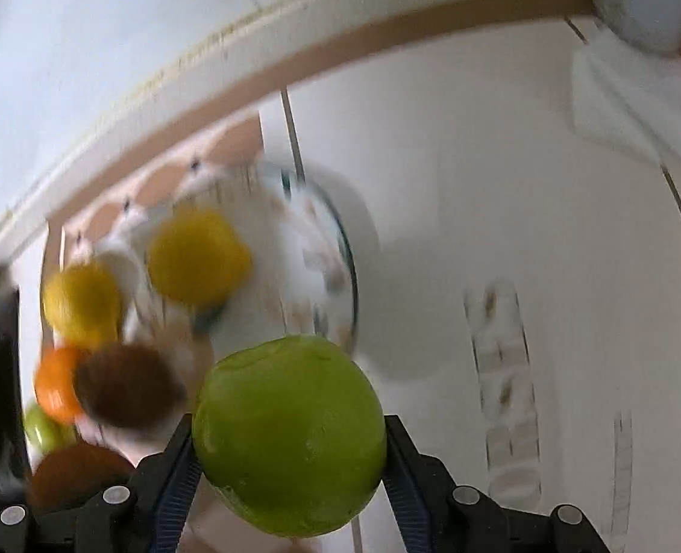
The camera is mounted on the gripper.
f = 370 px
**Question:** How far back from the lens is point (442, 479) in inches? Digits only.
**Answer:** 3

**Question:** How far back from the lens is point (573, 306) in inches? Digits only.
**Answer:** 6

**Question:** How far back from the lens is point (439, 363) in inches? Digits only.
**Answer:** 7

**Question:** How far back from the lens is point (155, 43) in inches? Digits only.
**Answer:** 9

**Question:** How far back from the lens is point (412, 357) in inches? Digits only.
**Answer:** 7

